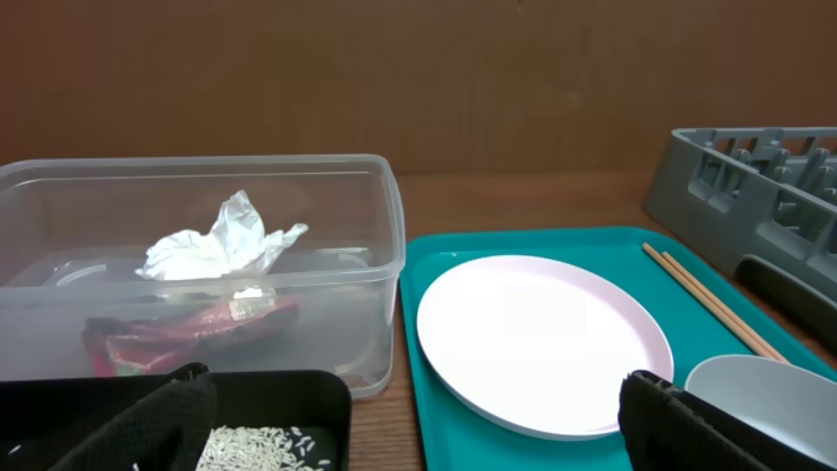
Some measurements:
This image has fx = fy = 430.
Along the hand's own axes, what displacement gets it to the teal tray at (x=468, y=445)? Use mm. Right: 31mm; down: 160mm; forward: 109mm
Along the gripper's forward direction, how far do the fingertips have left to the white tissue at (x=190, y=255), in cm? 22.6cm
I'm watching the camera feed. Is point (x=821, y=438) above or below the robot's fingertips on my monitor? Below
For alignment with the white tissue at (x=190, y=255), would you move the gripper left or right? Left
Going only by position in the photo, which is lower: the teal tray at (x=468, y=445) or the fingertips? The teal tray at (x=468, y=445)
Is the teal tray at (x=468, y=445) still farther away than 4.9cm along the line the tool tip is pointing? Yep
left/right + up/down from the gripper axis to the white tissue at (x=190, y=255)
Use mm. Left: 184mm; down: 91mm
